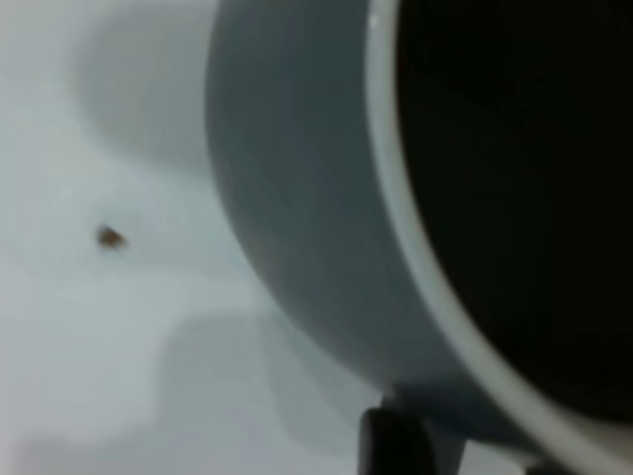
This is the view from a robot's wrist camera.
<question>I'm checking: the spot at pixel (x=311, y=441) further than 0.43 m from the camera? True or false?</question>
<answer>false</answer>
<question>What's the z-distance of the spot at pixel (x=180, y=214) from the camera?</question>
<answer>0.171 m</answer>
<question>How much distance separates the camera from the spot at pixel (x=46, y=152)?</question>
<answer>0.165 m</answer>
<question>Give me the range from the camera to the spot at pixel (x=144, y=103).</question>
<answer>0.168 m</answer>
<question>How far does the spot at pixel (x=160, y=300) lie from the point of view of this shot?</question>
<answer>0.172 m</answer>
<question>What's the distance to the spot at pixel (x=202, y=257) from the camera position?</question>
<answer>0.173 m</answer>
